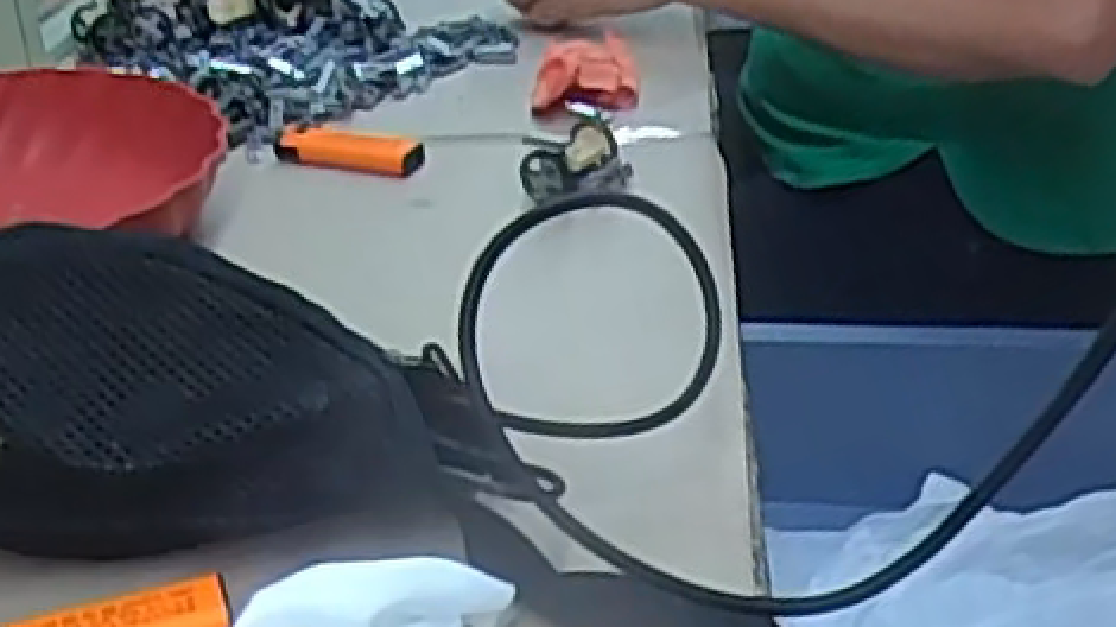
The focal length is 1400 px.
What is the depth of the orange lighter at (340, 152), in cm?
74.3
